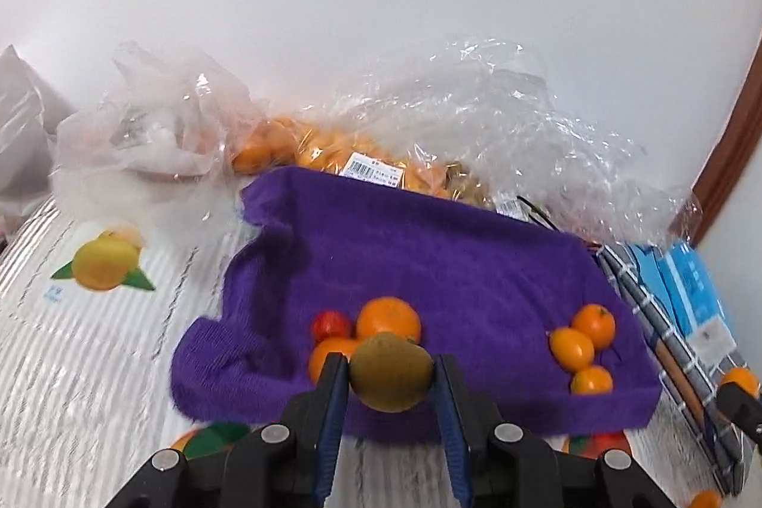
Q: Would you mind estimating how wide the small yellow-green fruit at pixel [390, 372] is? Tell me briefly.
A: Close to 2.7 cm.
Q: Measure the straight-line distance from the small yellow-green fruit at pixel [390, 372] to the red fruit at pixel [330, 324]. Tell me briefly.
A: Close to 10.6 cm.
